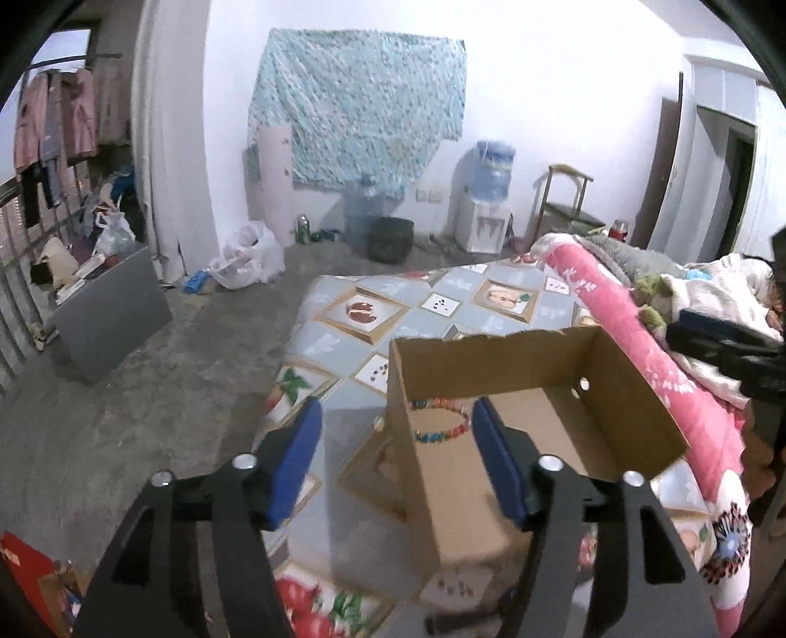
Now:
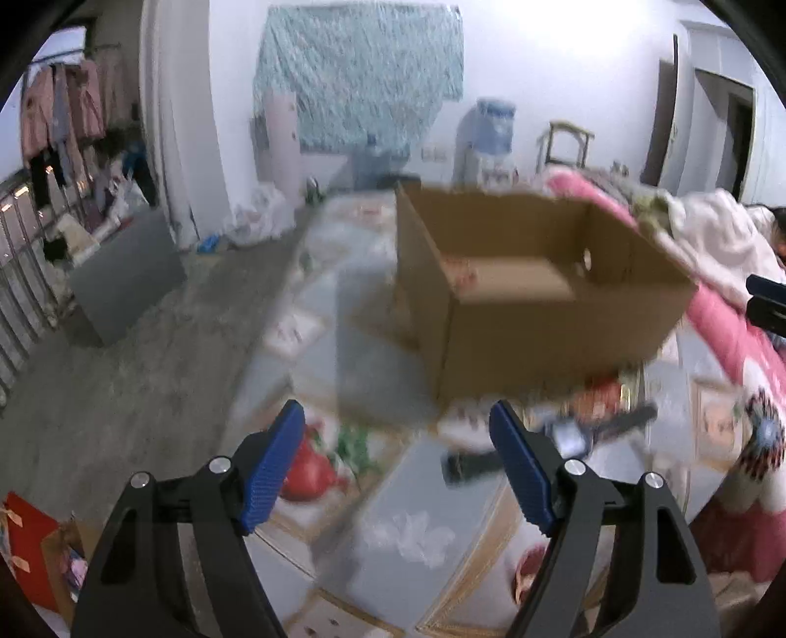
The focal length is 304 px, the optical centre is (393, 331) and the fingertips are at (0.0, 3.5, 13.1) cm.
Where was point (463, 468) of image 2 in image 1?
[438, 628]
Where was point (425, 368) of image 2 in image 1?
[411, 540]
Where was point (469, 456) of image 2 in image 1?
[445, 615]
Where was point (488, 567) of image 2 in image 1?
out of view
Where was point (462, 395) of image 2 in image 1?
[442, 569]
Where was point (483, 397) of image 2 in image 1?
[462, 568]
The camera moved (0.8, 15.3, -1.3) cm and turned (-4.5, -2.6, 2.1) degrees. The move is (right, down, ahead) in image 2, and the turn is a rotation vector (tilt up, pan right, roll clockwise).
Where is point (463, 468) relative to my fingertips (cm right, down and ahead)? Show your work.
Same point in image 1: (438, 628)
Lens distortion: too large to triangulate
Depth by eye ≈ 20.0 cm
Right of the camera ≈ 5.1 cm
Down from the camera ≈ 10.0 cm
From the fingertips = (right, down, depth) - fingertips = (5.1, 10.0, 20.0) - (0.0, 3.5, 13.1) = (5.1, 6.5, 6.9) cm
Is that point where the fingertips would close? no
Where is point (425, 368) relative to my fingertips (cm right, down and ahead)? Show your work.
Same point in image 1: (411, 540)
Lens distortion: too large to triangulate
Depth by eye ≈ 26.8 cm
Right of the camera = (x - centre x) · depth / focal length = (425 - 393) · 26.8 / 304 = 2.8 cm
Down from the camera = (y - centre y) · depth / focal length = (368 - 331) · 26.8 / 304 = 3.3 cm
From the fingertips = (right, down, depth) - fingertips = (2.8, 3.3, 26.8) - (0.0, 3.5, 13.1) = (2.8, -0.2, 13.7) cm
Is that point where the fingertips would close? no
